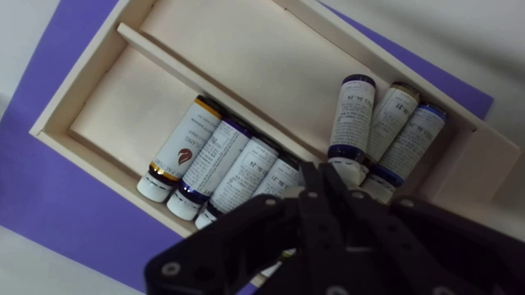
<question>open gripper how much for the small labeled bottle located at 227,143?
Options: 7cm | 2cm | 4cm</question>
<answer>2cm</answer>
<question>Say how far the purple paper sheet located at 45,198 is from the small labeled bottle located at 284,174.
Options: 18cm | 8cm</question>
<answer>18cm</answer>
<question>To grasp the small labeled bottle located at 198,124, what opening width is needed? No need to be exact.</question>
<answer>2cm.</answer>
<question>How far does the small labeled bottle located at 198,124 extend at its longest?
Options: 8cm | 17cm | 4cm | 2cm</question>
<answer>8cm</answer>
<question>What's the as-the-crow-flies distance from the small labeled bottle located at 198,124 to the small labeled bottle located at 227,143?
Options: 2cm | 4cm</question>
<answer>2cm</answer>
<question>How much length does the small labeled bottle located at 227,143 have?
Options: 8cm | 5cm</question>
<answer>8cm</answer>
